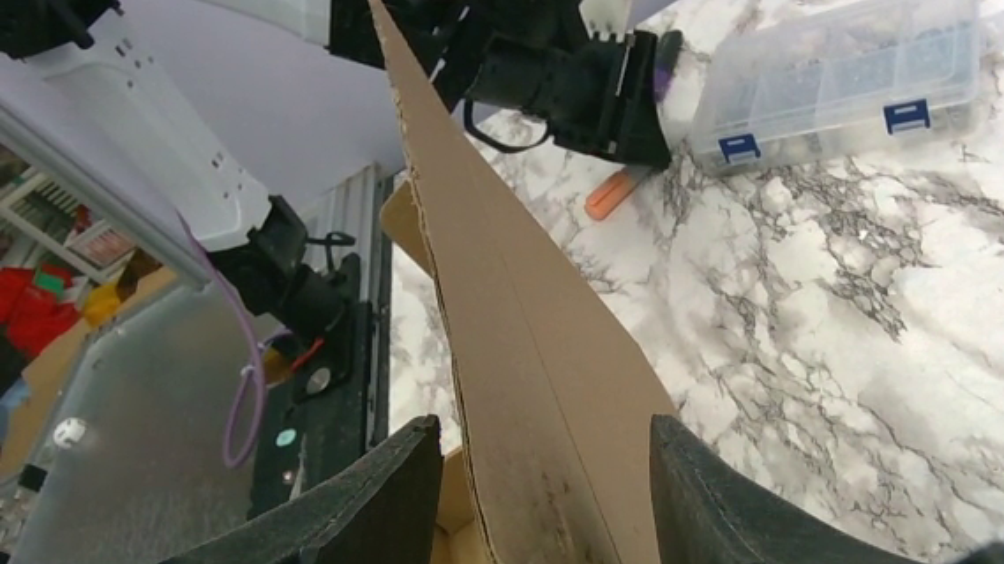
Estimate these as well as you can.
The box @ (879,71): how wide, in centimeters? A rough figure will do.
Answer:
The box @ (879,71): about 20 cm.
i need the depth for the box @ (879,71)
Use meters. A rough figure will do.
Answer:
0.48 m.
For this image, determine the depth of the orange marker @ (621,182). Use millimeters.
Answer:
Its depth is about 612 mm.
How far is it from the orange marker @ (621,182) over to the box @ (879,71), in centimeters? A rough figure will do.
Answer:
roughly 22 cm
